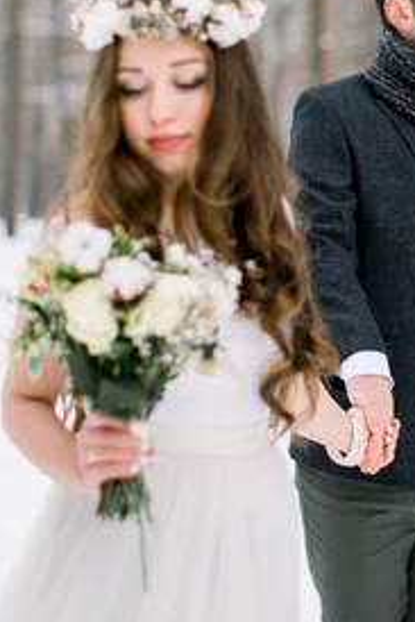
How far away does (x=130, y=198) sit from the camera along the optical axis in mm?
2235

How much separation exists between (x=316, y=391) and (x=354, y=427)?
182mm

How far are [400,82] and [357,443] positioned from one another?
0.88 m

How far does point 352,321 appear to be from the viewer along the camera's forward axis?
99.9 inches

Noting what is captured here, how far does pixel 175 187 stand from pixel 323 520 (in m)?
0.95

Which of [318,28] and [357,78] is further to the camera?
[318,28]

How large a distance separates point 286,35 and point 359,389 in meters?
27.6

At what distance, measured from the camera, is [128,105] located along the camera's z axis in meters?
2.24

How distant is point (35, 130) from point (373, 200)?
99.6 ft

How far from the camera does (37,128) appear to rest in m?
31.9

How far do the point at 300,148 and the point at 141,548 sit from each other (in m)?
1.05

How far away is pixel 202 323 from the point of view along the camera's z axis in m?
1.96

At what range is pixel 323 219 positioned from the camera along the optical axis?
262 cm

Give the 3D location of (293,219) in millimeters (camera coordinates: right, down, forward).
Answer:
(178, -190, 2391)

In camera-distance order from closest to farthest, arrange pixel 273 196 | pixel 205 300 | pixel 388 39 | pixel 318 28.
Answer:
pixel 205 300 → pixel 273 196 → pixel 388 39 → pixel 318 28

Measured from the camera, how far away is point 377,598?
2.70 metres

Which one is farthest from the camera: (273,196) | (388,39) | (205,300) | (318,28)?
(318,28)

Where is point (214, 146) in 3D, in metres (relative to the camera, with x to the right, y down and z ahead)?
(0.01, -0.32, 2.27)

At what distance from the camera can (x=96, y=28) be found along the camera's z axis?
7.09 feet

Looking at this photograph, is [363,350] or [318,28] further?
[318,28]

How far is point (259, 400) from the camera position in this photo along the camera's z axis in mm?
2328

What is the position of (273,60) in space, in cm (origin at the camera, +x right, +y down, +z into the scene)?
(173, -663, 3022)

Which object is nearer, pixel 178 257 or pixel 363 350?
pixel 178 257
